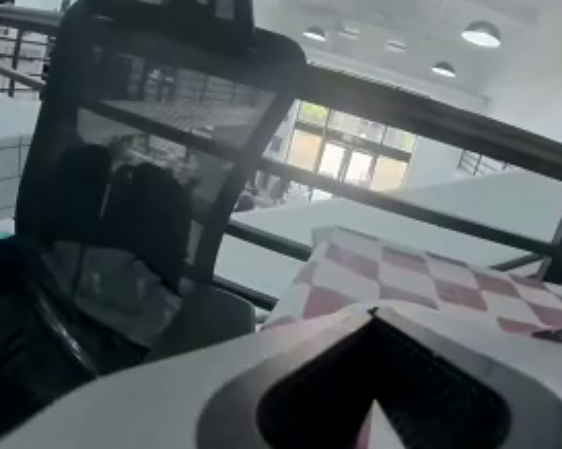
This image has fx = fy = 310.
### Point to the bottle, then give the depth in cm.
not visible

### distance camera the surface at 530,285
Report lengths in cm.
roughly 50.3 cm

